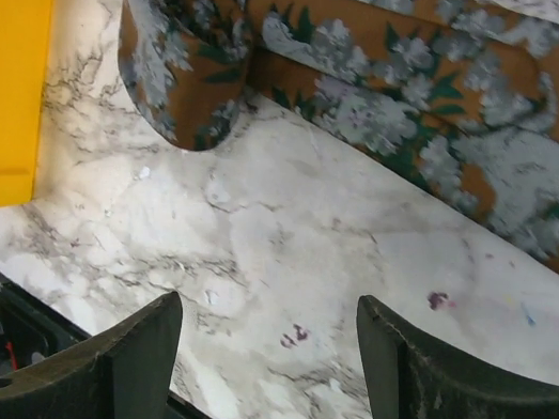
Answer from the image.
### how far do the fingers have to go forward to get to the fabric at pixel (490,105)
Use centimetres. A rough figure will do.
The fabric at pixel (490,105) is 6 centimetres ahead.

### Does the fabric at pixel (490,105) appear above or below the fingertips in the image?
The fabric at pixel (490,105) appears above the fingertips in the image.

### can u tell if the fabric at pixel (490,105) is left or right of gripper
I'm going with right.

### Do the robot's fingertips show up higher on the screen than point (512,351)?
Yes.

